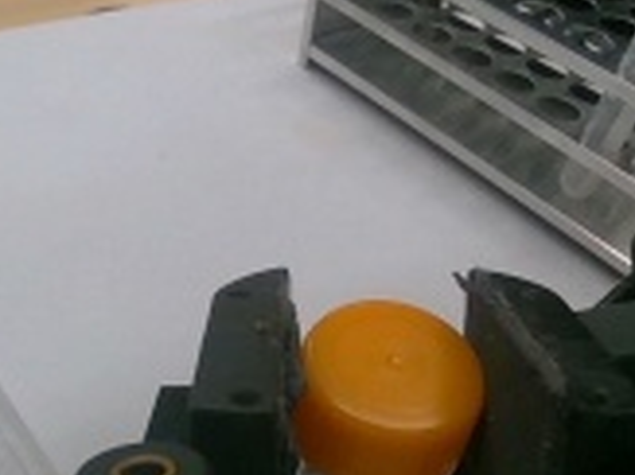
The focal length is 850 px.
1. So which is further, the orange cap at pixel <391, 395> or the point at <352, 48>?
The point at <352, 48>.
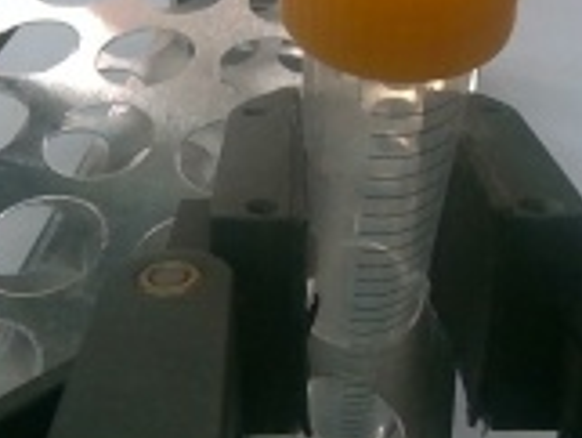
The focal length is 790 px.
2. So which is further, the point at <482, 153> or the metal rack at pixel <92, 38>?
The metal rack at pixel <92, 38>.
